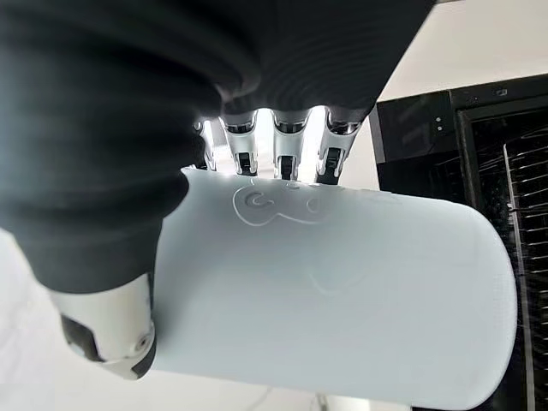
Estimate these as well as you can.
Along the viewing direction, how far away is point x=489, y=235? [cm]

11.0

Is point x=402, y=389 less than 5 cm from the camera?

no

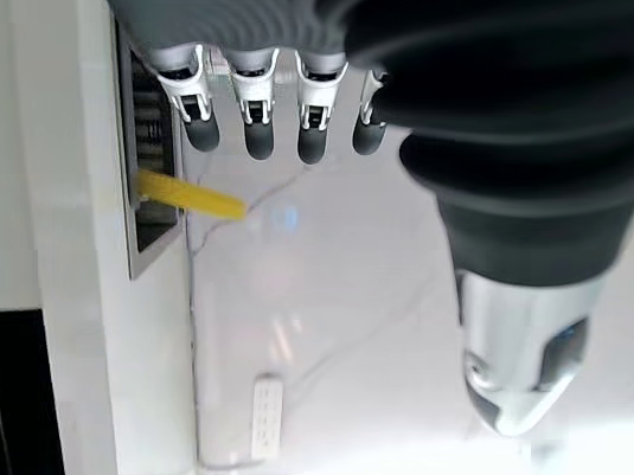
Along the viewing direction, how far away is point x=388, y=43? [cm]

6.3

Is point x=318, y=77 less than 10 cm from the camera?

no

